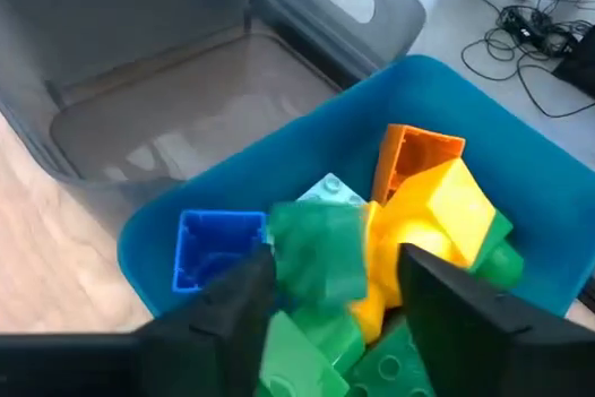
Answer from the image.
Query: Along the gripper's pointing direction, how far is the fingertip plane from the small blue block near (221, 234)? Give it in cm. A rough figure will do.
Result: approx. 2 cm
Query: How far to the side of the end effector does the green block near (299, 374) lie? Give it in cm. A rough figure will do.
Result: left: 1 cm
Query: Operator check: the small blue block near (221, 234) left or right of TCP?
Result: left
Query: The gripper needs to line up with the blue bin near (554, 198); what side-to-side move does that take? Give it in cm. A rough figure will do.
Result: right: 11 cm
Query: Need depth of the green block near (299, 374) from the camera. Give it in cm. A rough figure will do.
Result: approx. 11 cm
Query: Does the robot need to move its hand up or down, as its camera sees things, to point at the green block near (299, 374)?
Result: down
